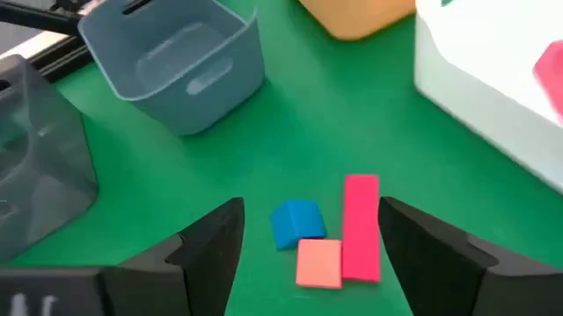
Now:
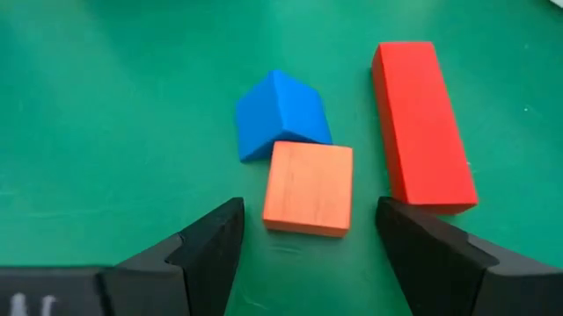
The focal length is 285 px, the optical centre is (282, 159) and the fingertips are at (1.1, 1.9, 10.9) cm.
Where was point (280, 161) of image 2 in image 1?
[302, 249]
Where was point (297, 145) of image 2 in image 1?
[312, 240]
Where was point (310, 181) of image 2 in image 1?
[317, 261]
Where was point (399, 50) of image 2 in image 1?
[357, 180]
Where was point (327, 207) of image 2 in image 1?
[328, 275]
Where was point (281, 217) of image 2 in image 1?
[303, 282]
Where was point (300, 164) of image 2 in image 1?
[314, 250]
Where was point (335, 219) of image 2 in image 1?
[332, 281]
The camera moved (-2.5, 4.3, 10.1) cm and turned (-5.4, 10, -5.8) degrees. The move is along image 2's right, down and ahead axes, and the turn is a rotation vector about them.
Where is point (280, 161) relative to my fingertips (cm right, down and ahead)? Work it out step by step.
Same point in image 1: (302, 249)
Lens distortion: small
Corrected for the turn = (302, 249) rotated by (5.4, -10, 5.8) degrees = (245, 220)
Shift in y = 220 - 161 = 59 px
Pixels from centre = 220 - 159 = 61 px
Depth = (focal length * move down - pixels from centre * move ahead) / shift = (285 * 4.3 - 61 * 10.1) / 59 = (1225.5 - 616.1) / 59 = 609.4 / 59 = 10.3 cm
Right of the camera = (x - centre x) * depth / focal length = (280 - 282) * 10.3 / 285 = -0.1 cm
Down from the camera = (y - centre y) * depth / focal length = (161 - 159) * 10.3 / 285 = 0.1 cm
Offset = (right, down, depth) - fingertips = (-0.1, 0.1, 10.3) - (1.1, 1.9, 10.9) = (-1.2, -1.8, -0.6) cm
Between the fingers? no
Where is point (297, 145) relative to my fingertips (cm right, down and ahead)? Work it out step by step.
Same point in image 1: (312, 240)
Lens distortion: small
Corrected for the turn = (312, 240) rotated by (5.4, -10, 5.8) degrees = (255, 212)
Shift in y = 212 - 145 = 67 px
Pixels from centre = 212 - 159 = 53 px
Depth = (focal length * move down - pixels from centre * move ahead) / shift = (285 * 4.3 - 53 * 10.1) / 67 = (1225.5 - 535.3) / 67 = 690.2 / 67 = 10.3 cm
Right of the camera = (x - centre x) * depth / focal length = (297 - 282) * 10.3 / 285 = 0.5 cm
Down from the camera = (y - centre y) * depth / focal length = (145 - 159) * 10.3 / 285 = -0.5 cm
Offset = (right, down, depth) - fingertips = (0.5, -0.5, 10.3) - (1.1, 1.9, 10.9) = (-0.6, -2.4, -0.6) cm
Between the fingers? no
